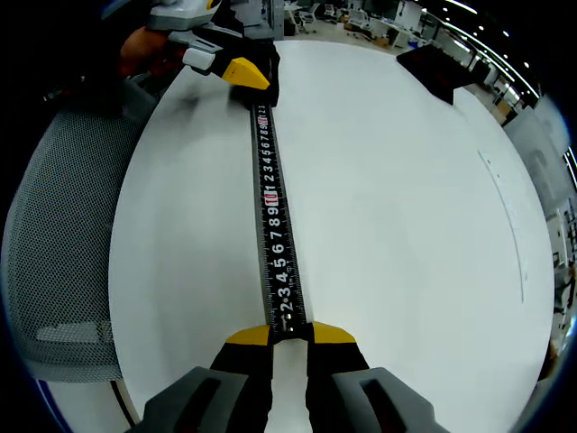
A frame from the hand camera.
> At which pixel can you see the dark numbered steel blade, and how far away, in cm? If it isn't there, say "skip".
x=273, y=216, 13 centimetres
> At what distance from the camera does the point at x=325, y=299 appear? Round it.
13 centimetres
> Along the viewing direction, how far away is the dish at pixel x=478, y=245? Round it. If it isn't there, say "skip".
skip
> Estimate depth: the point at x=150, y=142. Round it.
18 centimetres
